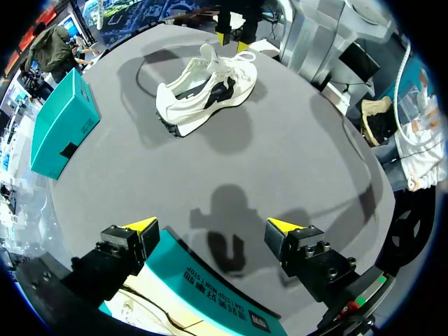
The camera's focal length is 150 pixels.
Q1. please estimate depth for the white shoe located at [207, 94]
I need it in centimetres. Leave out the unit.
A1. 26.5

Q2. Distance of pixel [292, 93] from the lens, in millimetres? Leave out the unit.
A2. 370

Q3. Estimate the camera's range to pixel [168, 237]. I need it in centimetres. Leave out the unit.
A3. 24.7

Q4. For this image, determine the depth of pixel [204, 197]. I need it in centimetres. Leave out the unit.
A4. 28.7

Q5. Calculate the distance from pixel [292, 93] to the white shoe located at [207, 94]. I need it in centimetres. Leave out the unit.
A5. 28.1

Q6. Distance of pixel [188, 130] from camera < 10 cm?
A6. nope

